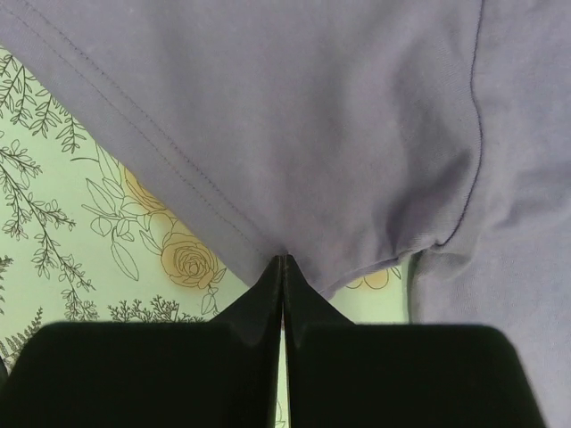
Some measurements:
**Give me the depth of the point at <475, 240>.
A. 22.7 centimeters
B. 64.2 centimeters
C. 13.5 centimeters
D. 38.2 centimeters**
C. 13.5 centimeters

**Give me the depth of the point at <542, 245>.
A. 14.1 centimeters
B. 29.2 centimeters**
A. 14.1 centimeters

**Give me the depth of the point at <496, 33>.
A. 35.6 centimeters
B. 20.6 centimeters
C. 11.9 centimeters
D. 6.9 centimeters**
C. 11.9 centimeters

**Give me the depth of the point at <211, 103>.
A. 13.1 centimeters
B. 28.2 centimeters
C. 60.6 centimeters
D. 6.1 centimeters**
A. 13.1 centimeters

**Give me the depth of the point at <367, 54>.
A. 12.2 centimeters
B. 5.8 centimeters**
A. 12.2 centimeters

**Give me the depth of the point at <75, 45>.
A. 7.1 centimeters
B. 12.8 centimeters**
B. 12.8 centimeters

